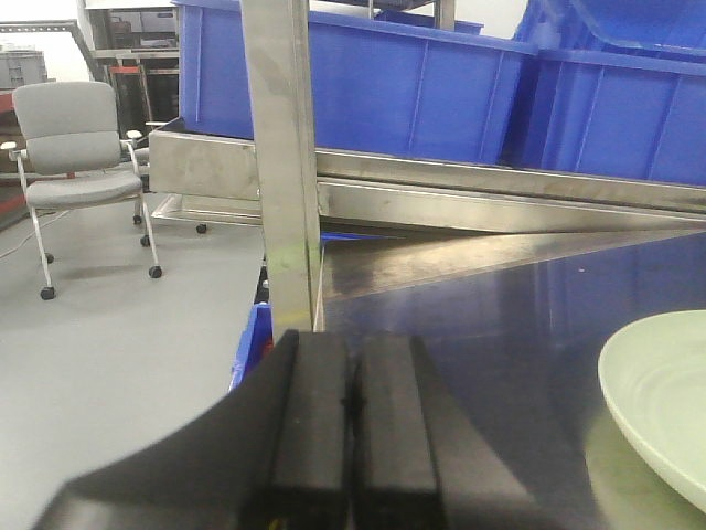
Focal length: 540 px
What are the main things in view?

Blue bins, metal frame, chair, dark table, pale green dish, gripper

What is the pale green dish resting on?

The dark, shiny tabletop

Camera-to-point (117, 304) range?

Approx. 2447 mm.

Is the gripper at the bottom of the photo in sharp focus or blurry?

Blurry

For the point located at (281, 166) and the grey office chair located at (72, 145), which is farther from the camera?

The grey office chair.

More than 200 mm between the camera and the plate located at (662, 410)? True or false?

True.

